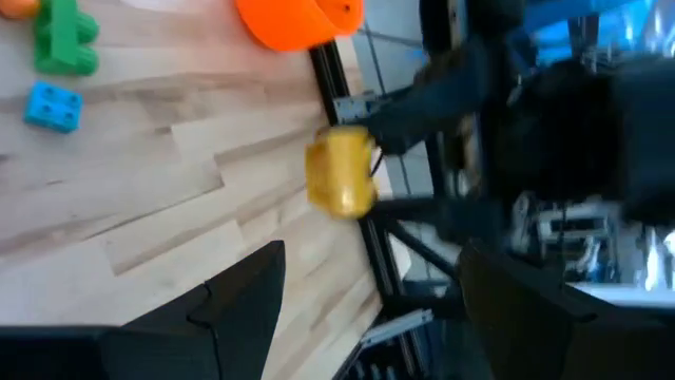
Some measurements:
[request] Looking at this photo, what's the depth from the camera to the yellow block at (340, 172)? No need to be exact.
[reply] Approximately 15 centimetres.
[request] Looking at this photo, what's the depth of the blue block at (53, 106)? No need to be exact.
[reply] Approximately 28 centimetres.
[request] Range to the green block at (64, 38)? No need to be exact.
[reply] Approximately 29 centimetres.
